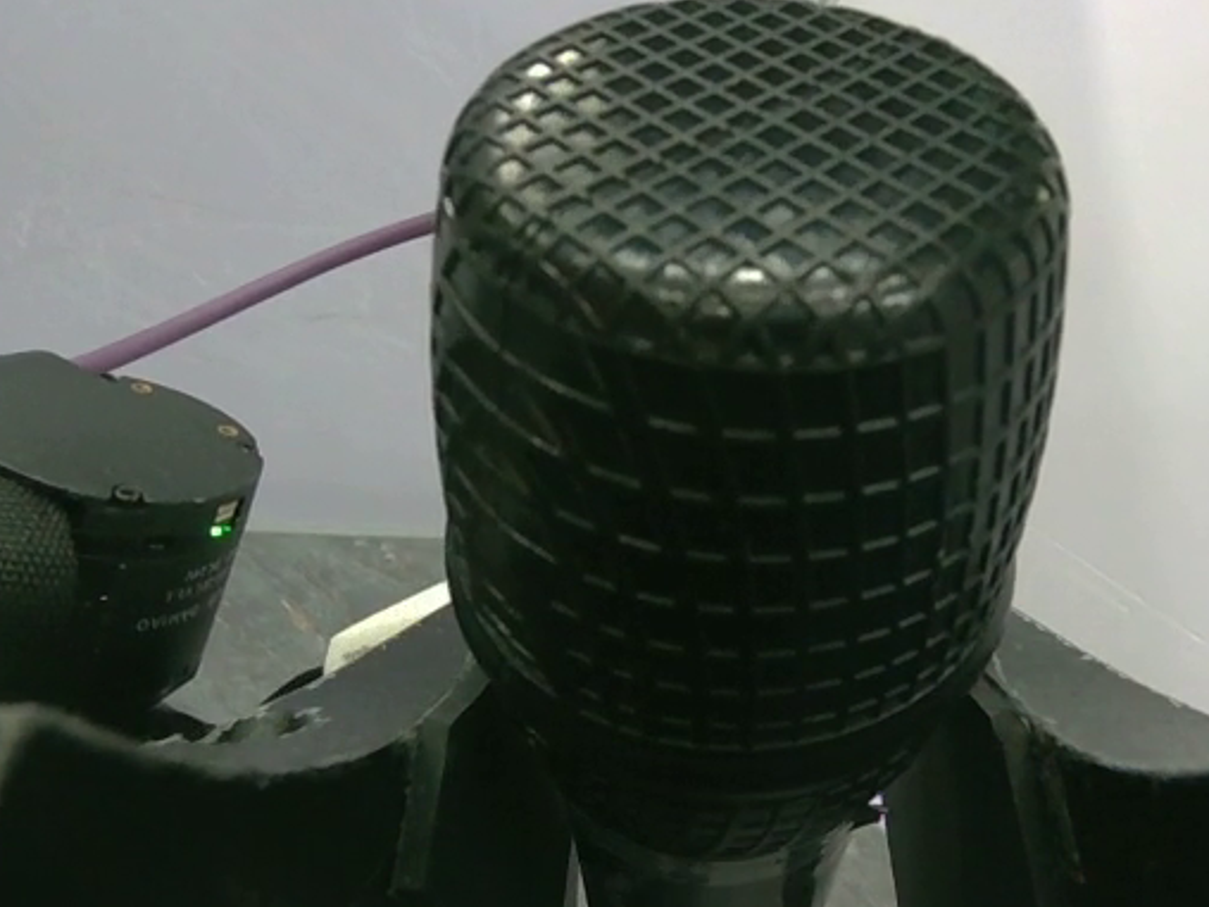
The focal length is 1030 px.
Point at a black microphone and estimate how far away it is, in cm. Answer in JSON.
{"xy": [755, 201], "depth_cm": 6.1}
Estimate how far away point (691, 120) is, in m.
0.066
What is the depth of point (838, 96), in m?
0.068
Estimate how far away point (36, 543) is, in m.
0.182
